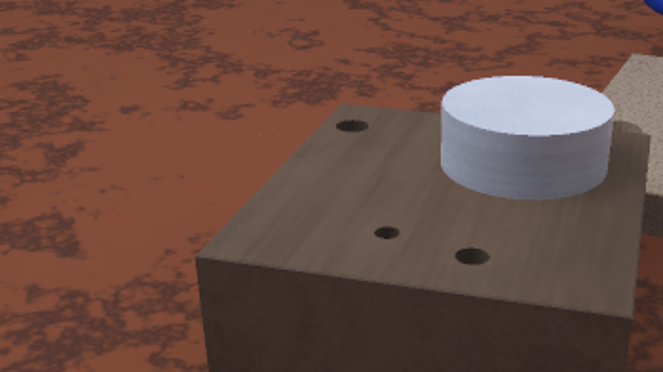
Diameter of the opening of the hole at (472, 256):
8 mm
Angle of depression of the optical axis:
25 degrees
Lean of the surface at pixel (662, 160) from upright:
90 degrees
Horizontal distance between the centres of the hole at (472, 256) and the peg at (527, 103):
57 mm
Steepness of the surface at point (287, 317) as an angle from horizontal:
90 degrees
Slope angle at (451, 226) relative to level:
0 degrees
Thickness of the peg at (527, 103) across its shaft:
47 mm
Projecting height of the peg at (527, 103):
18 mm
